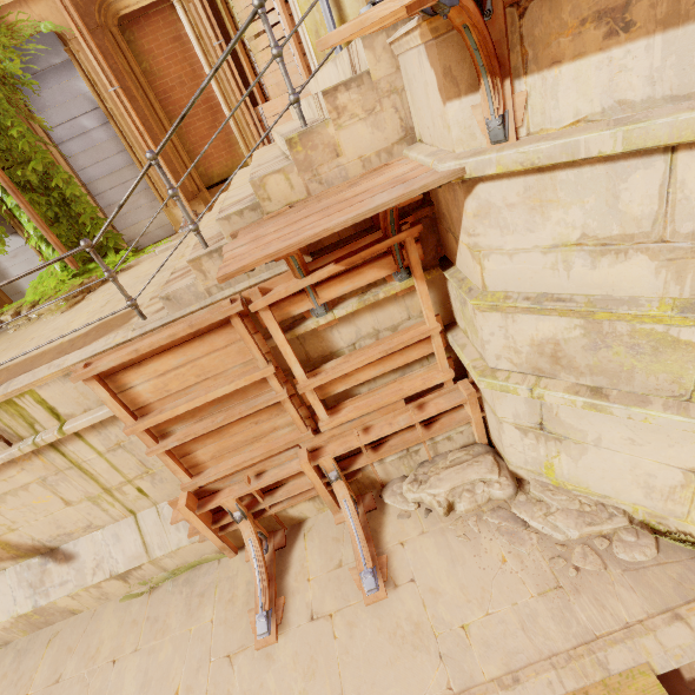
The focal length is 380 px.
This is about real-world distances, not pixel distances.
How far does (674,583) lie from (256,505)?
4.68 meters

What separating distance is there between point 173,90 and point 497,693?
10.8 meters

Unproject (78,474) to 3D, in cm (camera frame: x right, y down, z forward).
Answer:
(-357, 167, 495)

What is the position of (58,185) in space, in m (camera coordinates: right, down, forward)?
(-5.95, -3.34, 7.52)

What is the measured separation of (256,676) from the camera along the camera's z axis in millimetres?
4363

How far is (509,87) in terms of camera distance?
2381mm

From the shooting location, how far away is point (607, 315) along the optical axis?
9.55 ft

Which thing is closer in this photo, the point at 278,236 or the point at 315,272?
the point at 278,236

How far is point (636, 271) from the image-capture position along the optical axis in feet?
8.85

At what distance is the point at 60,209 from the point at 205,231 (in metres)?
5.25

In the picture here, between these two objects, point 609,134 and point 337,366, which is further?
point 337,366

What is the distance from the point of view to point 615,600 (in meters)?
3.84

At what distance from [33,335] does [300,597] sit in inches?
232

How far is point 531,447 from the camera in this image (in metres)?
4.49

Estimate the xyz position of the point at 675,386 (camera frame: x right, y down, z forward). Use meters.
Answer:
(2.55, 0.30, 3.01)

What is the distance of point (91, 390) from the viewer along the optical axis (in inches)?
172

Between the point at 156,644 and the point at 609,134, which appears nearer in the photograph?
the point at 609,134

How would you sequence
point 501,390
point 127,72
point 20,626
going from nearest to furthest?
point 501,390, point 20,626, point 127,72

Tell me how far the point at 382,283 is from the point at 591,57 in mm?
2651

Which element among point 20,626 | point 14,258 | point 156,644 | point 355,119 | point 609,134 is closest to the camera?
point 609,134

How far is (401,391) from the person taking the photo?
5009 mm

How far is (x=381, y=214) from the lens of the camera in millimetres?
3645

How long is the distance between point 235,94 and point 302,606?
9.21 metres
